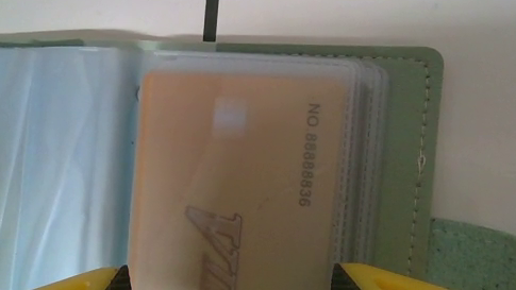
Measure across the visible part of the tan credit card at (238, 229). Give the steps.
Real size ≈ 5.4 cm
Edges: (131, 221), (331, 237)
Apparent size = √((331 − 131)² + (237 − 221)²) = 201 px
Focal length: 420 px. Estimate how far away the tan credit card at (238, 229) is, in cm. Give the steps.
Depth = focal length × real size / apparent size = 420 × 5.4 / 201 = 11.3 cm
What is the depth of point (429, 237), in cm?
10.5
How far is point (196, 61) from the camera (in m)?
0.117
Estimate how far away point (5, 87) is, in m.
0.147
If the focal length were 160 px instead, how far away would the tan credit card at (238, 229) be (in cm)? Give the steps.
Depth = focal length × real size / apparent size = 160 × 5.4 / 201 = 4.3 cm
